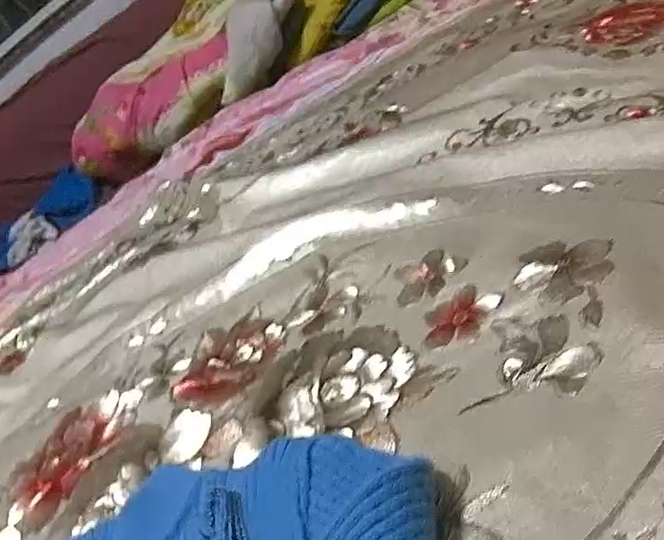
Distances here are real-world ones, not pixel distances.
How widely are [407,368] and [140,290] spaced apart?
32.5cm

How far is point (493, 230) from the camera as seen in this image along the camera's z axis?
35.7 centimetres

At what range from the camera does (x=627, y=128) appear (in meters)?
0.378

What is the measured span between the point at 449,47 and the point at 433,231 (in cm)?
36.4

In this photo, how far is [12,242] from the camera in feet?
5.985

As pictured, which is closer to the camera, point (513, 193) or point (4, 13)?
point (513, 193)

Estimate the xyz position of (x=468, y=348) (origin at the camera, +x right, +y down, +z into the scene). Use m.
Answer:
(0.059, 0.032, 0.285)

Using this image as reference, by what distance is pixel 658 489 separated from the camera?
17.3 cm

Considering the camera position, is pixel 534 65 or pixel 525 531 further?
pixel 534 65

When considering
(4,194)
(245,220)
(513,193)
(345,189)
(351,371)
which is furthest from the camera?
(4,194)

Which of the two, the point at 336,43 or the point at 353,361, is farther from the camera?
the point at 336,43

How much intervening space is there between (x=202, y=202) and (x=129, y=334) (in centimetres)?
18.5

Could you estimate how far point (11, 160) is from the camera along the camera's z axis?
2005 millimetres

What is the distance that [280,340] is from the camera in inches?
14.80

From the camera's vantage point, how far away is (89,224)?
106.3 centimetres

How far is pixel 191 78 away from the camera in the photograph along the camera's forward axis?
1544mm

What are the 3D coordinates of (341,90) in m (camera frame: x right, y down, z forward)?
(0.015, -0.211, 0.771)

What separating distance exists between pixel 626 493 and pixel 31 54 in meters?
2.301

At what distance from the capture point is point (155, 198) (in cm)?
77.7

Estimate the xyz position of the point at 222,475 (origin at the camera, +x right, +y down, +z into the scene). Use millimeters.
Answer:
(-47, 88, 277)

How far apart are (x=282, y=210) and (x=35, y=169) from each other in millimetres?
1755

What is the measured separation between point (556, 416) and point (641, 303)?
0.204ft

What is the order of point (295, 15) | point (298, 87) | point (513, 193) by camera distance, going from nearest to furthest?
point (513, 193) → point (298, 87) → point (295, 15)
